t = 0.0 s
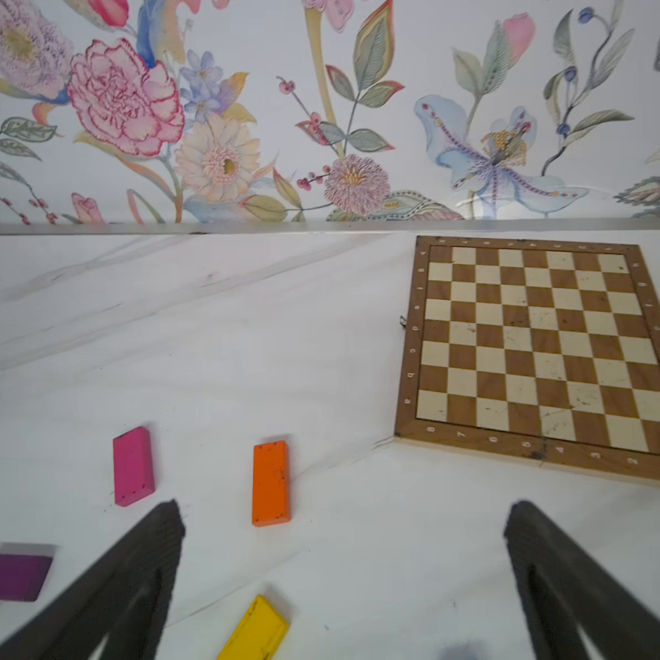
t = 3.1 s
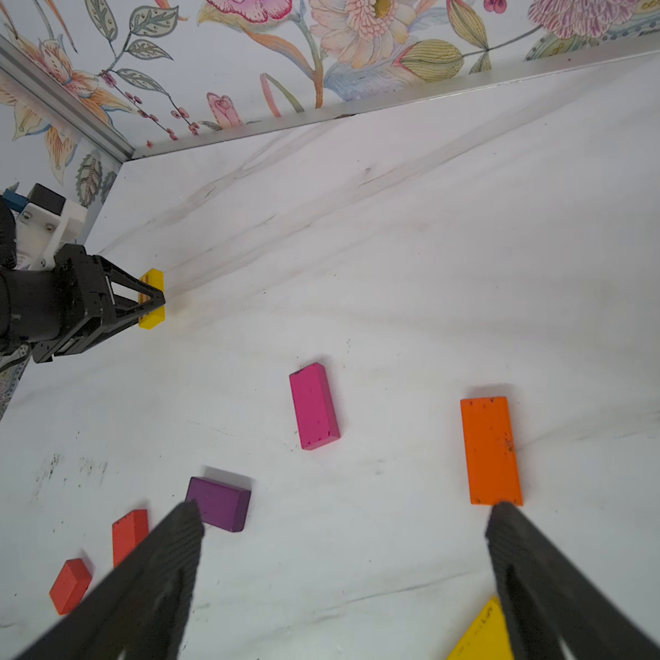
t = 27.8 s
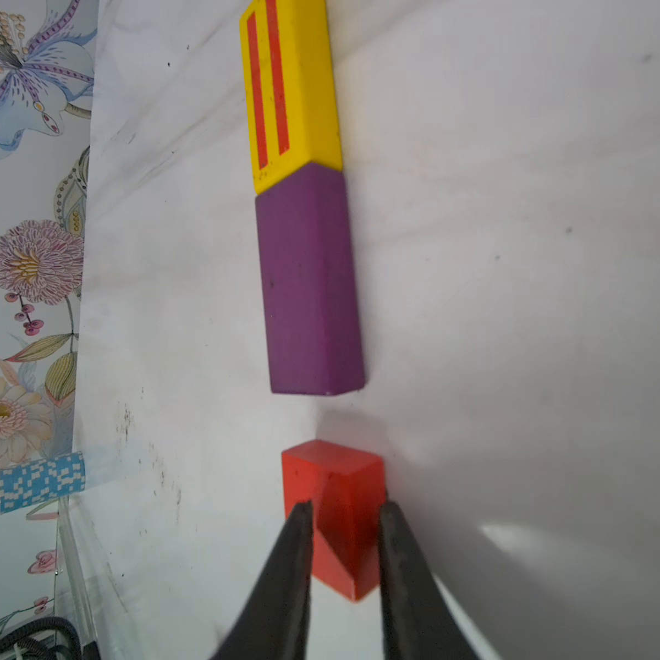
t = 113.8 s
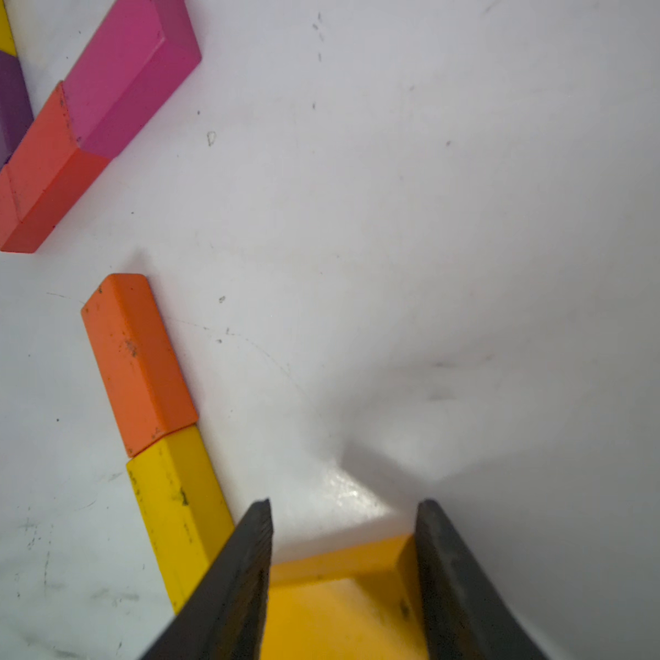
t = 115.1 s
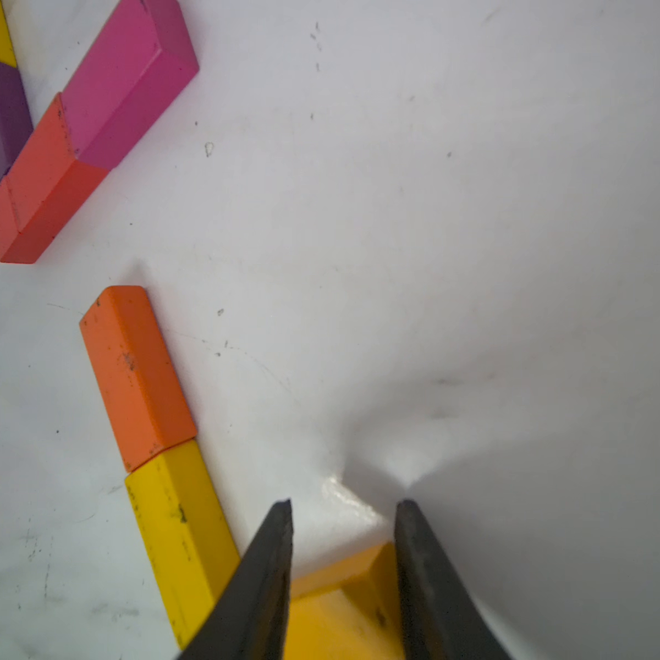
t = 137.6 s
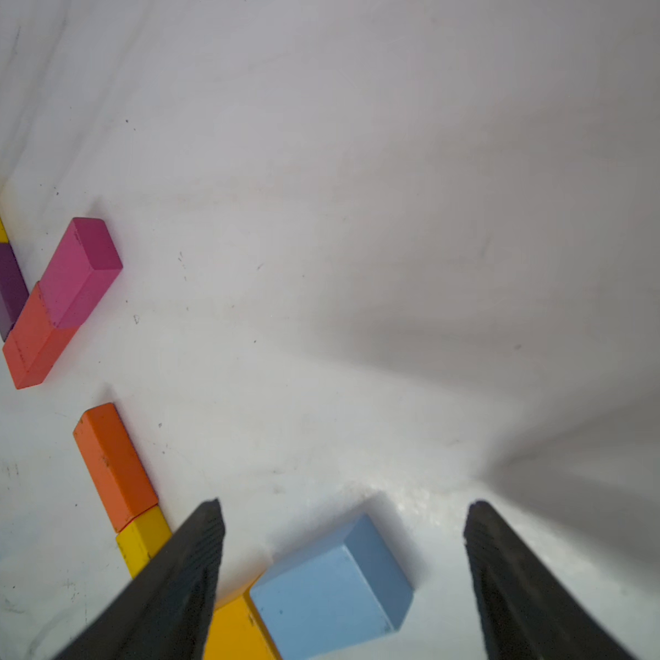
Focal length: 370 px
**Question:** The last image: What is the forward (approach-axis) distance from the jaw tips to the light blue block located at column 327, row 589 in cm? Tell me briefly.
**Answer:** Approx. 0.9 cm.

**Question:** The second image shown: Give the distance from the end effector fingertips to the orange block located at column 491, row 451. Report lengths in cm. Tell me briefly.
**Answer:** I'd put it at 16.9 cm.

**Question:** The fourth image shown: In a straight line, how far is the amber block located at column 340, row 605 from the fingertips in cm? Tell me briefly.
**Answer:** Roughly 1.7 cm.

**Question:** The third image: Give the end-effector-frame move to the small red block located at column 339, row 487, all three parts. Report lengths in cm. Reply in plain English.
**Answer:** 0.1 cm left, 1.1 cm up and 0.2 cm forward to reach the small red block located at column 339, row 487.

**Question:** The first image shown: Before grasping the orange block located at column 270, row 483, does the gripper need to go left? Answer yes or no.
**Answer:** Yes

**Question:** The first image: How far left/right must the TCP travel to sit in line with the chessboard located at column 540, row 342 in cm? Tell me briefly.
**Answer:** Should be 19.0 cm right.

